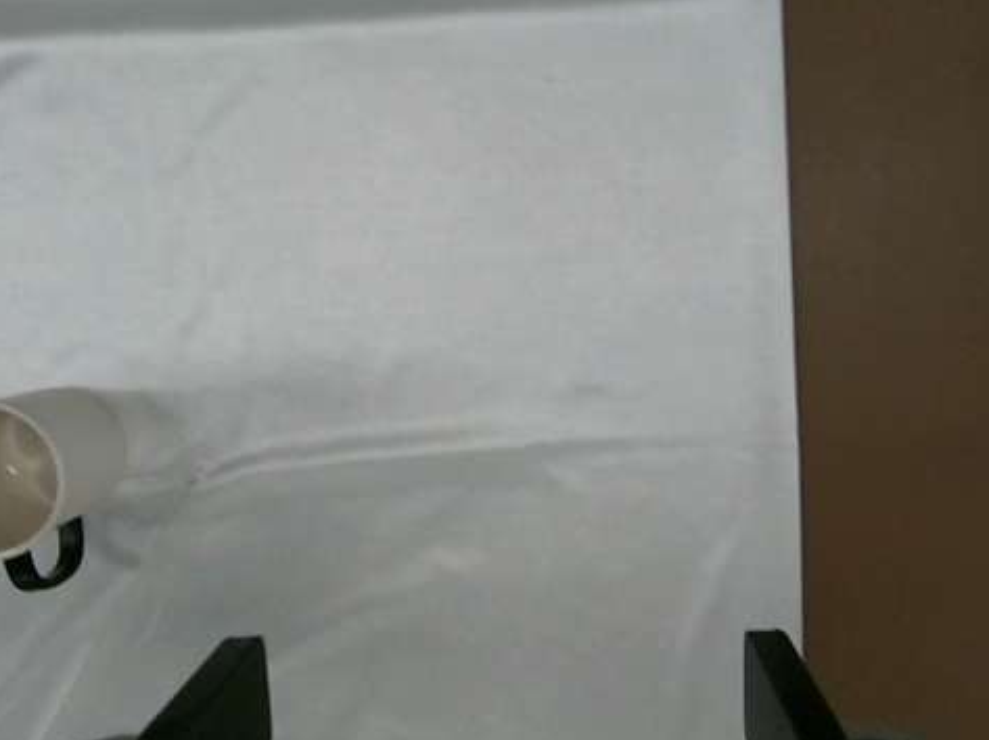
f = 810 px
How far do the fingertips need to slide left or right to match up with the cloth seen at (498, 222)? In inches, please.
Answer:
Left 1 in.
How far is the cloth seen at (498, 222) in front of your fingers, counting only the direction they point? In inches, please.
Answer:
16 in.
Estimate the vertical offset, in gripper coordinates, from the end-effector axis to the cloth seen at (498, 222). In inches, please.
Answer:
Up 4 in.
